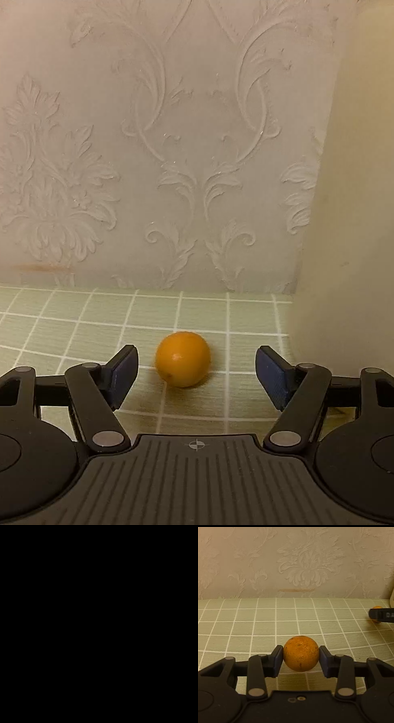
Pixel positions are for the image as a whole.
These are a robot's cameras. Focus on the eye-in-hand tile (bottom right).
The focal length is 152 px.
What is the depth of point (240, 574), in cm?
28.3
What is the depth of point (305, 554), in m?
0.281
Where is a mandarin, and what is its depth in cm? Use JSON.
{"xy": [300, 653], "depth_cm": 12.9}
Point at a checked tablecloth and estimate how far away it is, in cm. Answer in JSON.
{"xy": [264, 621], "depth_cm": 24.6}
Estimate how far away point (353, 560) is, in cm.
30.0
